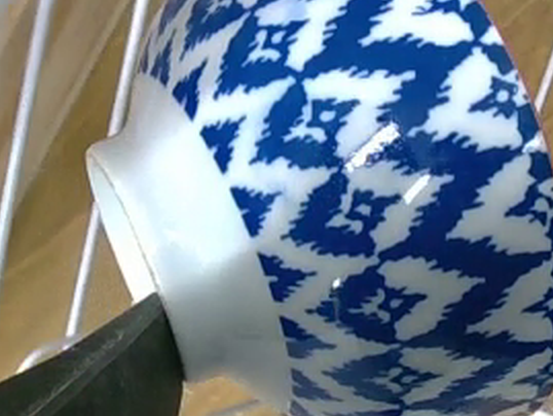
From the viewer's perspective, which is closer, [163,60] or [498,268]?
[498,268]

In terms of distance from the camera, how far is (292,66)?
122mm

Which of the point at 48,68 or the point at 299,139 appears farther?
the point at 48,68

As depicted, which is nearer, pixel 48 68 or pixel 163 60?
pixel 163 60

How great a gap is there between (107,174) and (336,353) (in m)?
0.049

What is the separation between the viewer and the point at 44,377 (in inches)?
4.24

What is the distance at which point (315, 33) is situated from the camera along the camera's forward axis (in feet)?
0.401

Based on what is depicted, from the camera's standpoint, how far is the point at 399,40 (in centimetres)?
12.0

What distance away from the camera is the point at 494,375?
0.128m

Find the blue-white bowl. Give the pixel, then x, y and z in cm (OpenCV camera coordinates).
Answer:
(352,171), at (1.1, -0.5, 11.8)

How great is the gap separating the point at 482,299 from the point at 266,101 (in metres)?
0.044

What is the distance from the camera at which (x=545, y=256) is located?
11.9 cm

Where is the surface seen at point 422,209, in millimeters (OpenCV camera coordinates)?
(22, 0, 117)

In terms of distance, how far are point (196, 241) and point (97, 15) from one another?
0.184m

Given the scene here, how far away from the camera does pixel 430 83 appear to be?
0.117 m

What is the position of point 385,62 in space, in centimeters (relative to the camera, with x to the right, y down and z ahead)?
(1.6, -2.1, 11.9)

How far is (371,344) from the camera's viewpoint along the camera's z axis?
4.91 inches
